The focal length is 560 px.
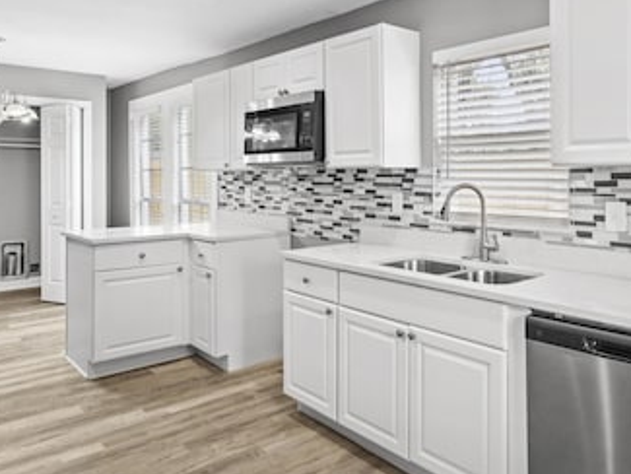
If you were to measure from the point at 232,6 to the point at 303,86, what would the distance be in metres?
0.75

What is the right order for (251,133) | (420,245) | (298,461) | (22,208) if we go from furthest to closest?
(22,208)
(251,133)
(420,245)
(298,461)

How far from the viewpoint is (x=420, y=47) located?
10.2 ft

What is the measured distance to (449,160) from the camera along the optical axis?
307 centimetres

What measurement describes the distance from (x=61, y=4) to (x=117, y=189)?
11.5ft

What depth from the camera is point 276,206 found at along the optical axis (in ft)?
14.4

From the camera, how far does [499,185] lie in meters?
2.83

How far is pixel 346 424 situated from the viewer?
2.81 m

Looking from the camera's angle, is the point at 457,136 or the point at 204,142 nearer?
the point at 457,136

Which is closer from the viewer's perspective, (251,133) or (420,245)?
(420,245)

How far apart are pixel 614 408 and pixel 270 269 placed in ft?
8.48

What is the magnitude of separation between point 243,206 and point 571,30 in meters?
3.18

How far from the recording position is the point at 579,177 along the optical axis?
2462 millimetres

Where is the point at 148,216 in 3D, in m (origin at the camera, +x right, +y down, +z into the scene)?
(-1.85, -0.25, 6.33)

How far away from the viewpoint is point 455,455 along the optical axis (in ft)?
7.48

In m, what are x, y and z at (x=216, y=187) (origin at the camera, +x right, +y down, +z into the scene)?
(-0.88, -0.46, 5.05)

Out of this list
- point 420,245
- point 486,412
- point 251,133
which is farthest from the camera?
point 251,133

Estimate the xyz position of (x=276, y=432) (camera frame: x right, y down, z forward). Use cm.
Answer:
(-19, 98, 301)

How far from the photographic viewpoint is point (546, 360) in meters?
1.90

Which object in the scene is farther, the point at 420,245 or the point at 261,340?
the point at 261,340

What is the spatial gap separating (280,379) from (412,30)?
2.32 meters

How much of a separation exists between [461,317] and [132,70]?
483 cm

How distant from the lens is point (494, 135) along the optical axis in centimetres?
282
